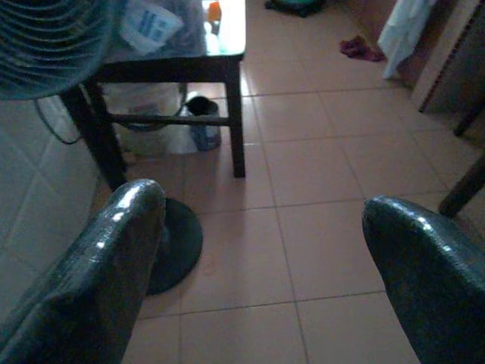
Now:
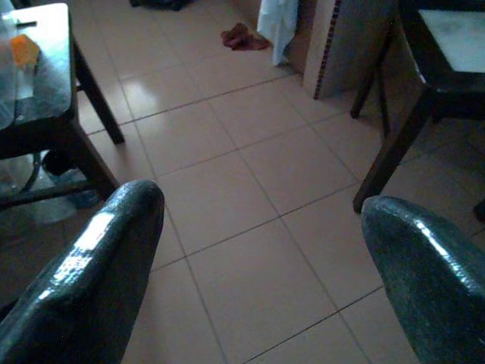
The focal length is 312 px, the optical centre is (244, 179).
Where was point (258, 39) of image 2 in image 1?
[374, 51]
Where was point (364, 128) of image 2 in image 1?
[465, 146]
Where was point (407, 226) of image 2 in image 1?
on the gripper
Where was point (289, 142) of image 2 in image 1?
[386, 142]
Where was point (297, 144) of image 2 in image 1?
[393, 145]
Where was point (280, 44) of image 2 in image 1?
[396, 58]
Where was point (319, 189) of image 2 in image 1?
[407, 187]
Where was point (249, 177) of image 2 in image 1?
[343, 162]
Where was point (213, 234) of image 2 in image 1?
[302, 197]
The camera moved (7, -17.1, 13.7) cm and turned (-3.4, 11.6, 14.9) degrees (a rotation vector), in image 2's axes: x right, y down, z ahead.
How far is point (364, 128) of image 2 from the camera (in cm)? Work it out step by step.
In image 1: (465, 146)
Lens distortion: small
With the camera's turn undone = (465, 146) rotated by (3.4, -11.6, -14.9) degrees = (368, 89)
Shift in y = 89 - 128 = -39 px
Pixels from centre = 89 - 179 = -90 px
Depth = (focal length × move down - pixels from centre × move ahead) / shift = (312 × (-17.1) - (-90) × 13.7) / (-39) = (-5335.2 - (-1233)) / (-39) = -4102.2 / (-39) = 105.2 cm
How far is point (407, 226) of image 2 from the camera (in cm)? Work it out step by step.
In image 1: it moves with the camera, so can't triangulate
Estimated depth ≈ 7.8 cm
